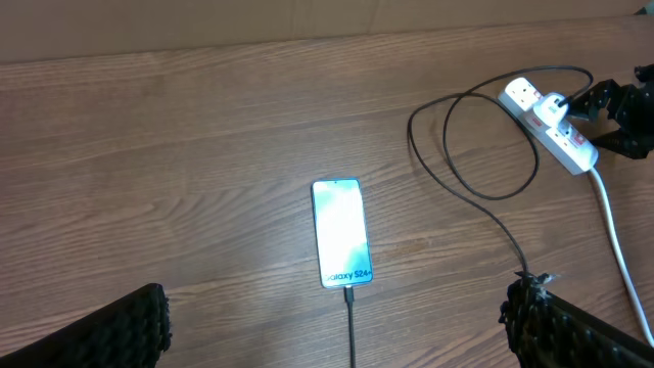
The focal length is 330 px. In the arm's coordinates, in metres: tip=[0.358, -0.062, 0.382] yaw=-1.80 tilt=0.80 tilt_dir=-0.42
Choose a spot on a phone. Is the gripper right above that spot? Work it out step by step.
Phone: at (341, 234)
Going straight down, the gripper lands at: (273, 296)
Gap right in the image ≈ 0.094 m
Gap up in the image ≈ 0.088 m
Image right, in the arm's axes = (cos(yaw), sin(yaw)) = (cos(-1.80), sin(-1.80)) = (-0.227, -0.974)
Image up, in the arm's axes = (-sin(yaw), cos(yaw)) = (0.974, -0.227)
Move = gap right · image right + gap up · image up = 0.094 · (-0.227, -0.974) + 0.088 · (0.974, -0.227) = (0.064, -0.112) m
Goal = tip + move = (0.358, -0.062) + (0.064, -0.112) = (0.422, -0.174) m
Length of the move = √(0.064² + (-0.112)²) = 0.129 m
Lined up (within 0.02 m)? 0.129 ≥ 0.02, so no
